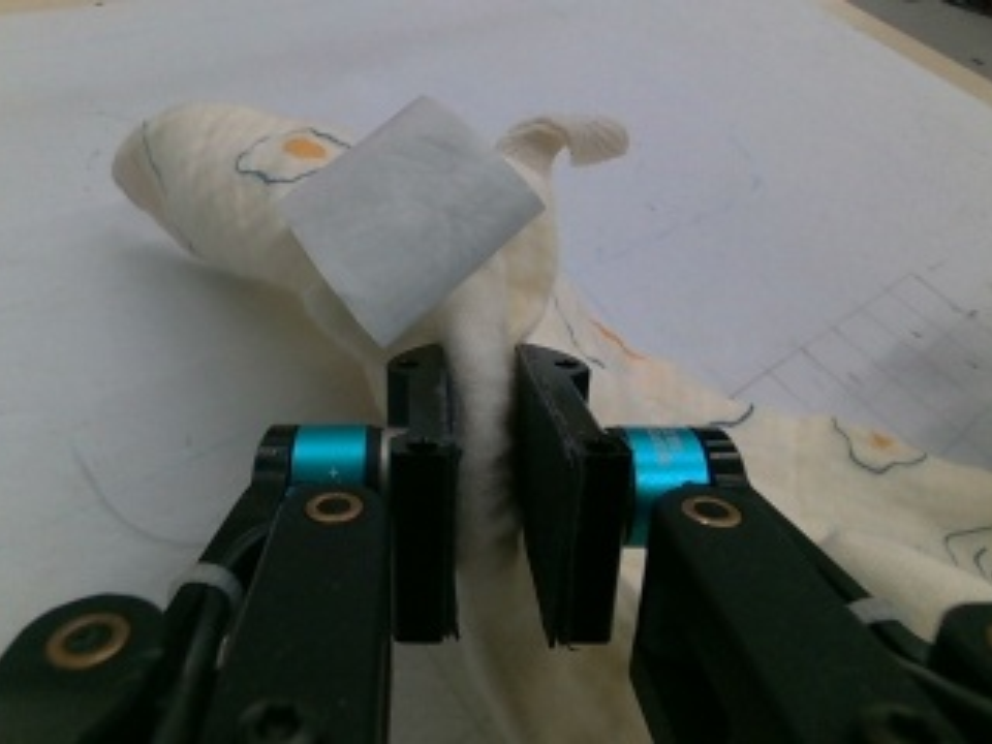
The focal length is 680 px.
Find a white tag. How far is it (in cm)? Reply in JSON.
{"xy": [413, 209], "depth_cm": 10.8}
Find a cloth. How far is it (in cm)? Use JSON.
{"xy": [928, 525], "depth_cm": 17.8}
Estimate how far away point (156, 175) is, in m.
0.170
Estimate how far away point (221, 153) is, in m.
0.164
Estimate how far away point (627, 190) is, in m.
0.253
